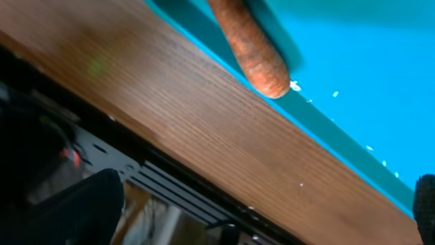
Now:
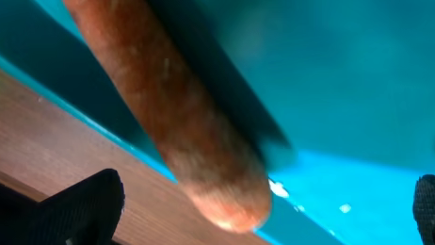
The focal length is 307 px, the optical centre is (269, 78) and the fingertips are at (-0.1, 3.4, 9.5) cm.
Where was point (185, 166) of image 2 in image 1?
[245, 51]
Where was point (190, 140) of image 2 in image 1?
[247, 35]
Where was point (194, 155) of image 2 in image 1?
[249, 44]
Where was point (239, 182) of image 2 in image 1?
[271, 62]
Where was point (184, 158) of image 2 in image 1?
[245, 46]
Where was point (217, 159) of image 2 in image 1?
[260, 47]
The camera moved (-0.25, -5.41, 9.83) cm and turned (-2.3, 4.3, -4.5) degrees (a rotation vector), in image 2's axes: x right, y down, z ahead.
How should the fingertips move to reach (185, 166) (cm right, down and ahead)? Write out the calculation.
Same point in image 1: (245, 51)
Lens distortion: small
Without the rotation = (245, 51) rotated by (2.3, -4.3, 4.5) degrees = (224, 36)
Shift in y = 36 - 166 = -130 px
Pixels from centre = 36 - 78 = -42 px
Depth = (focal length * move down - pixels from centre * move ahead) / shift = (307 * (-5.41) - (-42) * 9.83) / (-130) = (-1660.87 - (-412.86)) / (-130) = -1248.01 / (-130) = 9.6 cm
Right of the camera = (x - centre x) * depth / focal length = (185 - 269) * 9.6 / 307 = -2.6 cm
Down from the camera = (y - centre y) * depth / focal length = (166 - 78) * 9.6 / 307 = 2.8 cm
From the fingertips = (right, down, depth) - fingertips = (-2.6, 2.8, 9.6) - (-0.1, 3.4, 9.5) = (-2.5, -0.6, 0.1) cm
Between the fingers? maybe
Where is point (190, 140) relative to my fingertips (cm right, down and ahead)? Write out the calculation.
Same point in image 1: (247, 35)
Lens distortion: small
Without the rotation = (247, 35) rotated by (2.3, -4.3, 4.5) degrees = (227, 19)
Shift in y = 19 - 140 = -121 px
Pixels from centre = 19 - 78 = -59 px
Depth = (focal length * move down - pixels from centre * move ahead) / shift = (307 * (-5.41) - (-59) * 9.83) / (-121) = (-1660.87 - (-579.97)) / (-121) = -1080.9 / (-121) = 8.9 cm
Right of the camera = (x - centre x) * depth / focal length = (190 - 269) * 8.9 / 307 = -2.3 cm
Down from the camera = (y - centre y) * depth / focal length = (140 - 78) * 8.9 / 307 = 1.8 cm
From the fingertips = (right, down, depth) - fingertips = (-2.3, 1.8, 8.9) - (-0.1, 3.4, 9.5) = (-2.2, -1.6, -0.6) cm
Between the fingers? maybe
